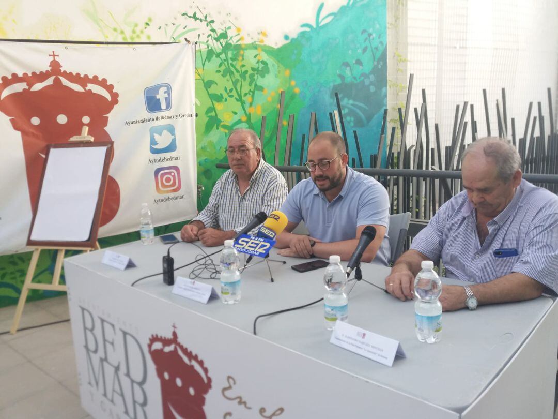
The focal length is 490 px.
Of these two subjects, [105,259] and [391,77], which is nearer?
[105,259]

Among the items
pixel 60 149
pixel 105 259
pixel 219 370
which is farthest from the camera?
pixel 60 149

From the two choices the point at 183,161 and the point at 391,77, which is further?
the point at 391,77

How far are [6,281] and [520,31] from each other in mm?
5873

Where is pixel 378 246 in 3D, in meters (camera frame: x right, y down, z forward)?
(0.42, 0.16, 2.08)

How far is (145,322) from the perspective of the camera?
1.68 m

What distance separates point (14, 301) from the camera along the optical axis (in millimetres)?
3492

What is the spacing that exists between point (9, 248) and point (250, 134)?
1.83m

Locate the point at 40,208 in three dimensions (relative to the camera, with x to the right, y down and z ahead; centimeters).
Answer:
(-151, 0, 310)

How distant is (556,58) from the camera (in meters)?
5.88

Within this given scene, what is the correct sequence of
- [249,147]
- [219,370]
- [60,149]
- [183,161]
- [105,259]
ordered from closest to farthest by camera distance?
[219,370], [105,259], [249,147], [60,149], [183,161]

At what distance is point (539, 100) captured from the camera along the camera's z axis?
5.62 m

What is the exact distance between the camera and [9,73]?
3152 millimetres

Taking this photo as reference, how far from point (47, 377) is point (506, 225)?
2286 millimetres

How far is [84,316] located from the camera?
2053 millimetres

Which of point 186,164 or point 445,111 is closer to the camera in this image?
point 186,164

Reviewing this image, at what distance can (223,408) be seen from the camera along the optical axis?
4.56 feet

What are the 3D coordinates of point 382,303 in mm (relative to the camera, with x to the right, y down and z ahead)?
(309, 281, 1467)

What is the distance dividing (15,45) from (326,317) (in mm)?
2914

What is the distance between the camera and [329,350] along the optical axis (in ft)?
3.87

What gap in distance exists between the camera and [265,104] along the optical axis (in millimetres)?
4566

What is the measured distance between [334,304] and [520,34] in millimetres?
5706

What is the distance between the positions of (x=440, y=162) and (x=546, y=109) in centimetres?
235
